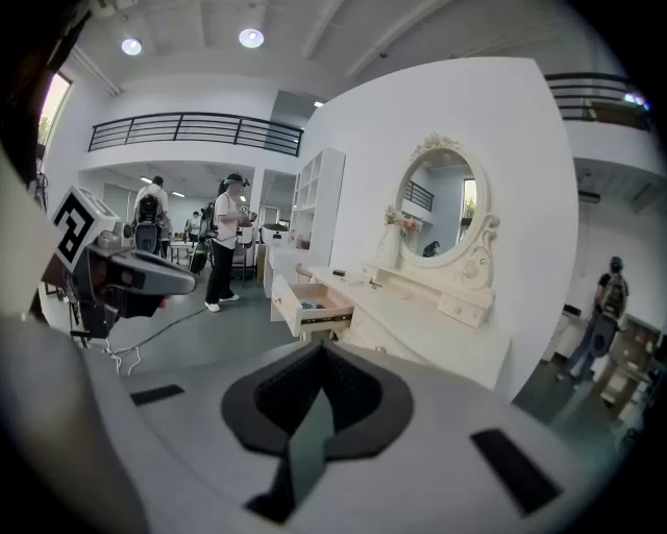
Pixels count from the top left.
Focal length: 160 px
nearer item, the surface at (224, 145) vs the drawer @ (312, 302):
the drawer @ (312, 302)
nearer item, the surface at (216, 266) vs the surface at (379, 130):
the surface at (379, 130)
nearer item, the surface at (205, 336) vs the surface at (455, 328):
the surface at (455, 328)
nearer item, the surface at (269, 313) vs the surface at (440, 237):
the surface at (440, 237)
